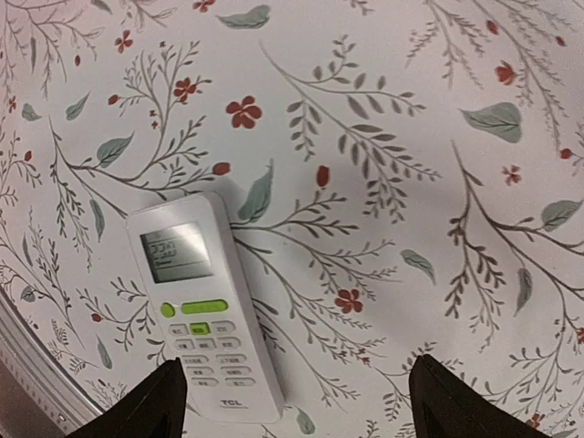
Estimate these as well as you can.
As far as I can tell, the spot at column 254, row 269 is 15.5 cm from the camera.
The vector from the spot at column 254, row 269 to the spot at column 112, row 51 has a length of 15.4 cm.
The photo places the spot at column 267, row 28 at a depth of 13.1 cm.
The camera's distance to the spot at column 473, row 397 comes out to 6.2 cm.
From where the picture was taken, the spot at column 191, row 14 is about 13.6 cm away.
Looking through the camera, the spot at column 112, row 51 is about 14.7 cm away.
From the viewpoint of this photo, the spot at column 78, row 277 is 18.1 cm away.
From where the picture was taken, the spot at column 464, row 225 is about 13.2 cm away.
